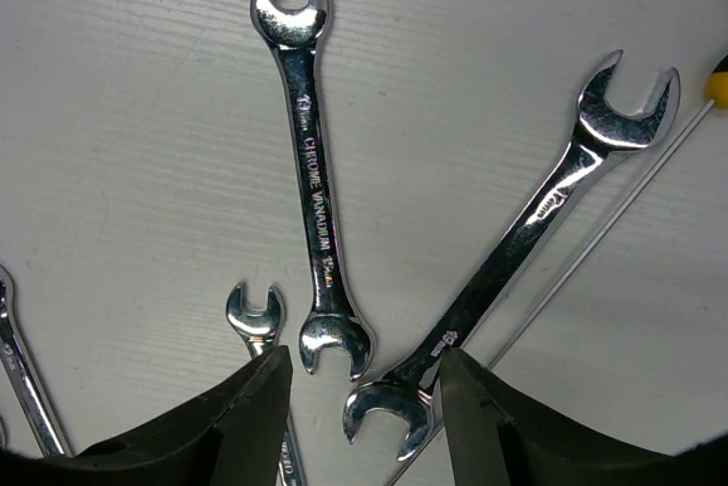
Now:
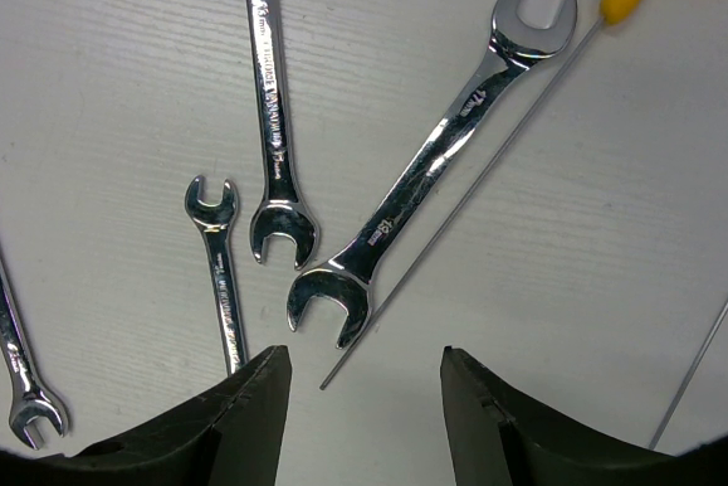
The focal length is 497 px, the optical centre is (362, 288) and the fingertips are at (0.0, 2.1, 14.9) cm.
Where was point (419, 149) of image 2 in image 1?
[488, 253]
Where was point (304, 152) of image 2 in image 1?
[357, 257]
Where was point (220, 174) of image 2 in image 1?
[263, 279]
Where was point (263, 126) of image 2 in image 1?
[309, 231]
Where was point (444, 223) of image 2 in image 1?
[516, 331]
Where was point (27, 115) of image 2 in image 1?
[47, 219]
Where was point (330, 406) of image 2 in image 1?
out of view
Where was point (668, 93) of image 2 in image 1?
out of view
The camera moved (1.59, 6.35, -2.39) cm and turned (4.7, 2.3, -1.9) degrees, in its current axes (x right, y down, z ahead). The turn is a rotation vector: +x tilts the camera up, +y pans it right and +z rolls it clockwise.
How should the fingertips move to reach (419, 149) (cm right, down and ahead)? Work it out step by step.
Same point in image 1: (488, 253)
Lens distortion: small
With the camera's turn undone = (488, 253) rotated by (-4.7, -2.3, 1.9) degrees = (467, 298)
Shift in y = 298 - 149 = 149 px
Pixels from centre = 298 - 288 = 10 px
Depth = (focal length · move down - pixels from centre · move ahead) / shift = (497 · 6.35 - 10 · (-2.39)) / 149 = (3155.95 - (-23.9)) / 149 = 3179.85 / 149 = 21.3 cm
Right of the camera = (x - centre x) · depth / focal length = (419 - 362) · 21.3 / 497 = 2.4 cm
Down from the camera = (y - centre y) · depth / focal length = (149 - 288) · 21.3 / 497 = -6.0 cm
Offset = (right, down, depth) - fingertips = (2.4, -6.0, 21.3) - (0.0, 2.1, 14.9) = (2.4, -8.1, 6.4) cm
Between the fingers? no
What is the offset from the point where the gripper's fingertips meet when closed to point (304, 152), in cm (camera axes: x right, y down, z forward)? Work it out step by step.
Same point in image 1: (357, 257)
Lens distortion: small
With the camera's turn undone = (357, 257) rotated by (-4.7, -2.3, 1.9) degrees = (337, 297)
Shift in y = 297 - 152 = 145 px
Pixels from centre = 297 - 288 = 9 px
Depth = (focal length · move down - pixels from centre · move ahead) / shift = (497 · 6.35 - 9 · (-2.39)) / 145 = (3155.95 - (-21.51)) / 145 = 3177.46 / 145 = 21.9 cm
Right of the camera = (x - centre x) · depth / focal length = (304 - 362) · 21.9 / 497 = -2.6 cm
Down from the camera = (y - centre y) · depth / focal length = (152 - 288) · 21.9 / 497 = -6.0 cm
Offset = (right, down, depth) - fingertips = (-2.6, -6.0, 21.9) - (0.0, 2.1, 14.9) = (-2.6, -8.1, 7.0) cm
Between the fingers? no
